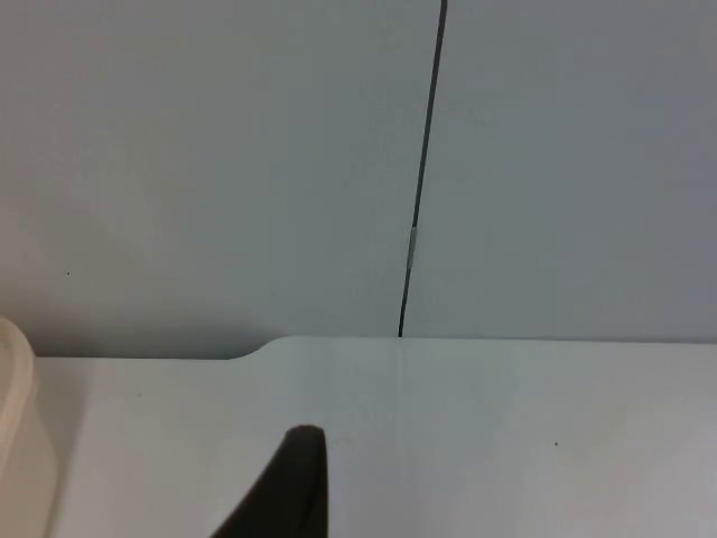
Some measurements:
Query: Distance of pixel (627, 130) from the lens? Roughly is fine.
Result: 46 centimetres.
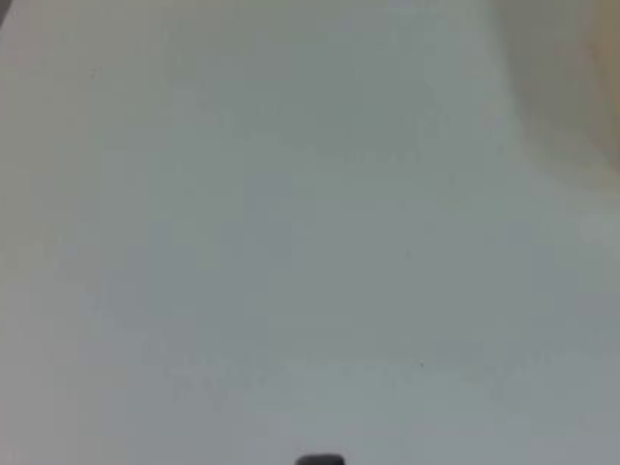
Query: Distance of pixel (90, 330) from the lens? Roughly is fine.
Result: 47 centimetres.
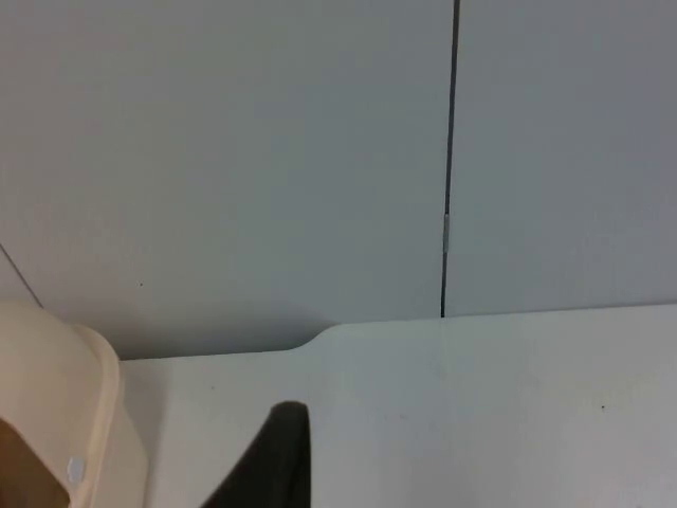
Query: Distance of pixel (362, 311) from the lens? Roughly is fine.
Result: 65 centimetres.
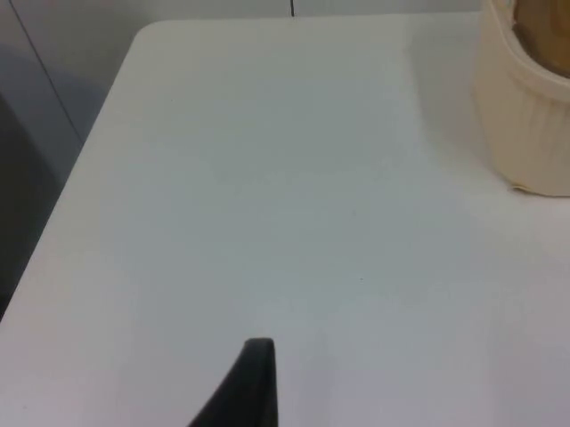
Query: Distance of pixel (524, 48) from the lens? Roughly is fine.
Result: 45 centimetres.
